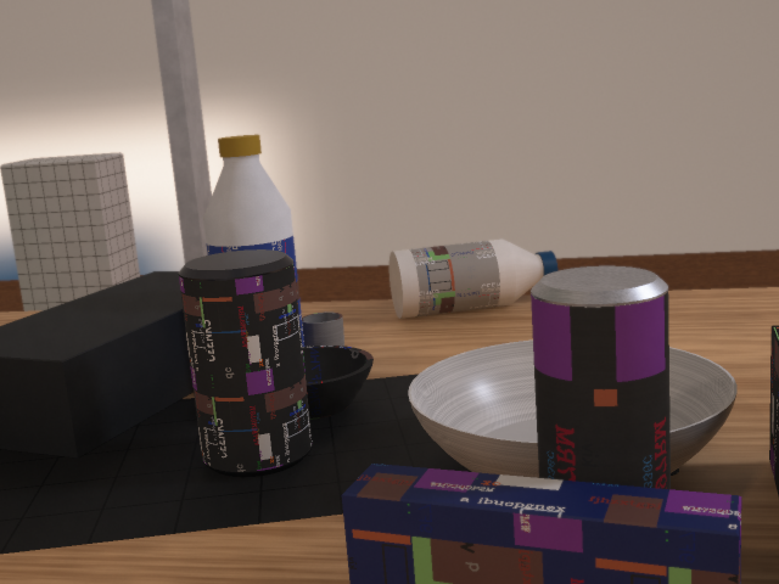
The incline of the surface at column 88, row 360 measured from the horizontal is 90°.
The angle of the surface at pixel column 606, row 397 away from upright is 0°.
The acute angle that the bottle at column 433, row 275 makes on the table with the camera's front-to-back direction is 80°.
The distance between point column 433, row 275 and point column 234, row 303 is 0.349 meters.
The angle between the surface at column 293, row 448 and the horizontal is 90°.
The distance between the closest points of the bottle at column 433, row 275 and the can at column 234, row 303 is 0.263 meters.
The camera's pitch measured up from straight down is 77°.
